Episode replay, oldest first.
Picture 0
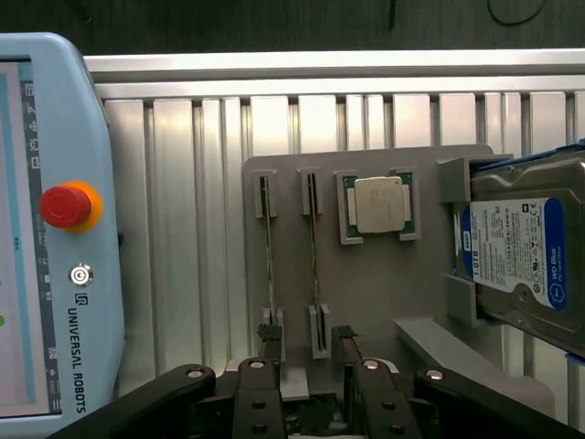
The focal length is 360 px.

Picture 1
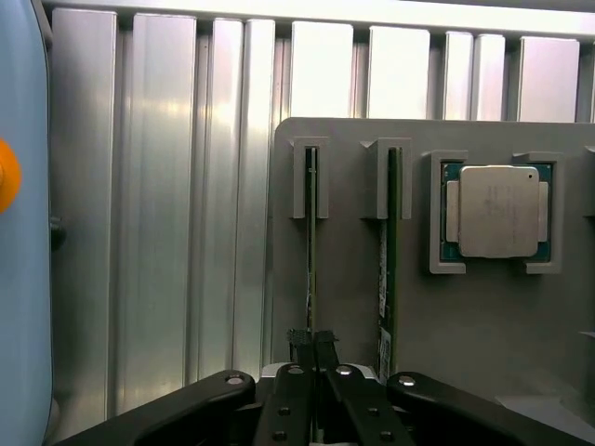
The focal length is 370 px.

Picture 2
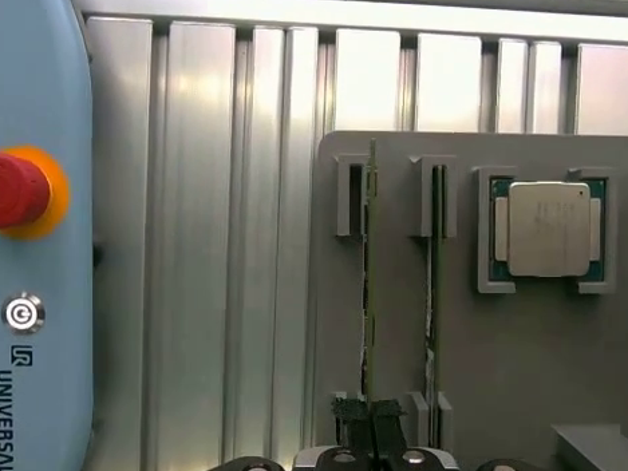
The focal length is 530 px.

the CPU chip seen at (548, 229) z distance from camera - 23.2 cm.
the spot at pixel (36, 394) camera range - 22.4 cm.
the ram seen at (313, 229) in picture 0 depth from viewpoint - 28.2 cm.
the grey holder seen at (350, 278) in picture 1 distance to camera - 18.1 cm.
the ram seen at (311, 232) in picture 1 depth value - 16.0 cm.
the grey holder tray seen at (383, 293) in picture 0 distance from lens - 29.7 cm.
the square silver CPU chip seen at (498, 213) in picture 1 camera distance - 16.9 cm.
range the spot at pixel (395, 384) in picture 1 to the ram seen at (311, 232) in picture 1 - 7.5 cm.
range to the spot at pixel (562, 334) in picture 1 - 18.6 cm.
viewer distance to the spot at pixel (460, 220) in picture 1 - 16.9 cm.
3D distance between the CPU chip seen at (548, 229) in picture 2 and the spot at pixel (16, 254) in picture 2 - 22.8 cm.
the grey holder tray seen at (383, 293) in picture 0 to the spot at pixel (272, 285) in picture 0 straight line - 9.2 cm.
